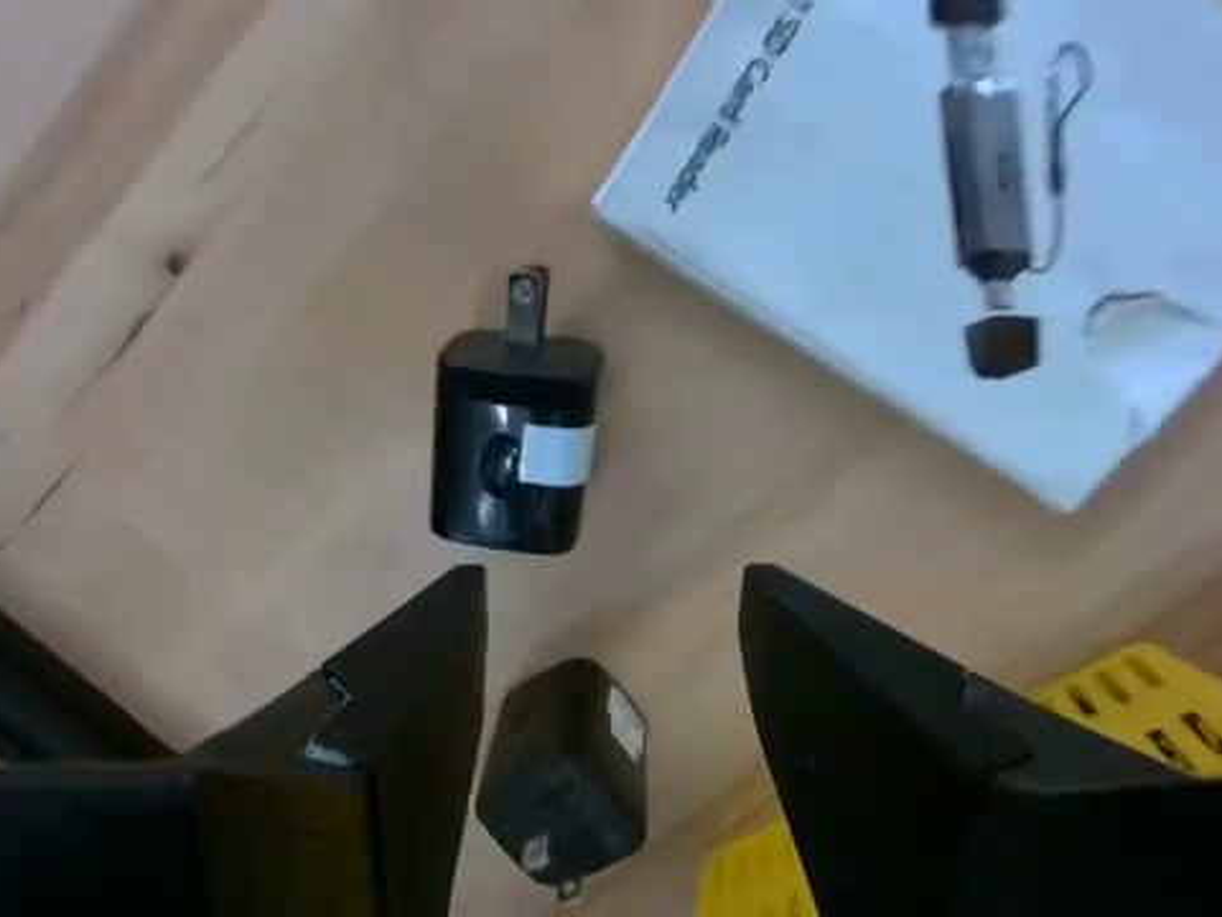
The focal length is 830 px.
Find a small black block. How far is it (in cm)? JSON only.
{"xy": [561, 796], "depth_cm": 18.2}
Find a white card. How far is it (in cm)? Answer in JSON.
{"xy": [1006, 230], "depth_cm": 15.2}
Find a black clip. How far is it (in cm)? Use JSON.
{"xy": [520, 457], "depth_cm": 16.0}
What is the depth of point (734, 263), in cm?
16.0
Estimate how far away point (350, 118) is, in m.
0.17
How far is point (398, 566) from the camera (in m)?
0.21
